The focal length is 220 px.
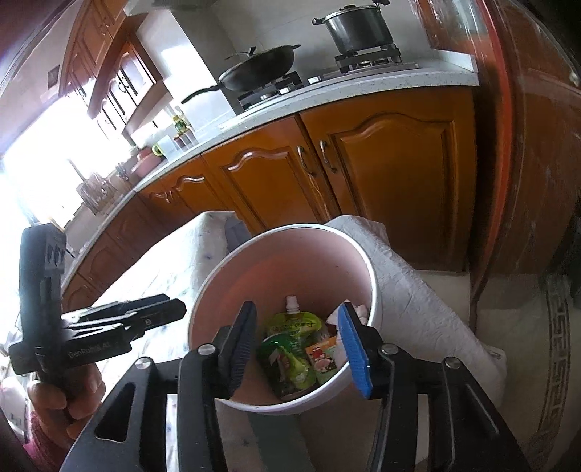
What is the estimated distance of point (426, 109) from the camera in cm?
37.4

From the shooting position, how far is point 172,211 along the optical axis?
4.074 feet

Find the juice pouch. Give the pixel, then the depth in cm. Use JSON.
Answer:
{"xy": [292, 325], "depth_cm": 32.4}

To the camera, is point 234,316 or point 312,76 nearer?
point 234,316

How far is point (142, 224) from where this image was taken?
1347 millimetres

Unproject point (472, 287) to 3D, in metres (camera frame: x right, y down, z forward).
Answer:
(0.674, 0.144, 0.644)

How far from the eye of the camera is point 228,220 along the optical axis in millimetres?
535

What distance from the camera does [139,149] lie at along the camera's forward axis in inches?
65.87

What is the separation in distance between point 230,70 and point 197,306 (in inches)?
32.22

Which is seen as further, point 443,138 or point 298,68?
point 298,68

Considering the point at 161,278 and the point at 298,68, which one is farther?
the point at 298,68

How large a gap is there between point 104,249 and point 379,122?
5.487 feet

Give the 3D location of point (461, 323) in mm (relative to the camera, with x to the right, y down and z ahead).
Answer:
(291, 130, 296)

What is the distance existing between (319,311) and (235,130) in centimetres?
59.1

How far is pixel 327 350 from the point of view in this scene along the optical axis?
10.88 inches

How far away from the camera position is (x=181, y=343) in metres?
0.240

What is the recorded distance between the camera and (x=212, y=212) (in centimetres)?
51.3

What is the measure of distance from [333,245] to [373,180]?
45.0cm
